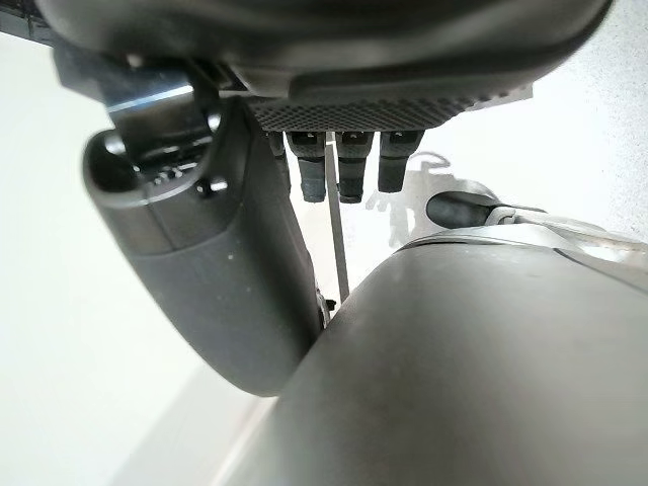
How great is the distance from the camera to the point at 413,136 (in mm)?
124

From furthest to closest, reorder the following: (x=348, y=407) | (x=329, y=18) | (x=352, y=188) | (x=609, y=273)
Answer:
1. (x=352, y=188)
2. (x=609, y=273)
3. (x=348, y=407)
4. (x=329, y=18)

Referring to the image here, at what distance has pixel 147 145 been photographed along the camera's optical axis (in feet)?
0.167

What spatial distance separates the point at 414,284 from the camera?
0.099 m

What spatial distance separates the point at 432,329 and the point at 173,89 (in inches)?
2.93

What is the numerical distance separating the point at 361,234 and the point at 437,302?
23.21 inches

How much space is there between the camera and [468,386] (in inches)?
2.37

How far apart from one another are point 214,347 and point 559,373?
0.246 ft

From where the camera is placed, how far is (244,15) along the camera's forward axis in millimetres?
41

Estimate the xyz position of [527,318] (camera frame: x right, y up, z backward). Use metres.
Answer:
(0.053, -0.017, -0.079)

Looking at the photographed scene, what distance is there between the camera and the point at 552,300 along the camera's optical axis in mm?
86

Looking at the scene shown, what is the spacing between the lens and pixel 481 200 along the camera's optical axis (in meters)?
0.549

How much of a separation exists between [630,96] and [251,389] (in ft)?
2.421

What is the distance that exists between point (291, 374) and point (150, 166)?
0.209ft

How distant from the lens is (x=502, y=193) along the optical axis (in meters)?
0.572

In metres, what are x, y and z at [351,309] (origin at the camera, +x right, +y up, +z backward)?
(0.010, -0.018, -0.099)

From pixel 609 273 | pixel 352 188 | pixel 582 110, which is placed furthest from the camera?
pixel 582 110

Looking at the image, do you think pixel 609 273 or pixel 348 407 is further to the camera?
pixel 609 273

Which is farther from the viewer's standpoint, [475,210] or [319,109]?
[475,210]

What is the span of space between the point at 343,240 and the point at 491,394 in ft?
2.075

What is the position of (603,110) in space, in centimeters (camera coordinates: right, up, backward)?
(48.2, 23.9, -51.4)

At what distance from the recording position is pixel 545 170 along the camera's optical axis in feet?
1.801

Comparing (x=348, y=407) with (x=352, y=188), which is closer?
(x=348, y=407)
